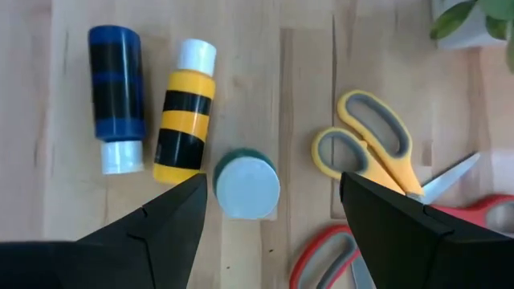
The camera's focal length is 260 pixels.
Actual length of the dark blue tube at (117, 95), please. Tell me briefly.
Probably 9.8 cm.
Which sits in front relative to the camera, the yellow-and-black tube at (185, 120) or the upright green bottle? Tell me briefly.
The closer one is the upright green bottle.
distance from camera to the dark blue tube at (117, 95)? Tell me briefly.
Depth: 17.2 cm.
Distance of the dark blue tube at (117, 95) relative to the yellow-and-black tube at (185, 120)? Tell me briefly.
Somewhere around 4.8 cm.
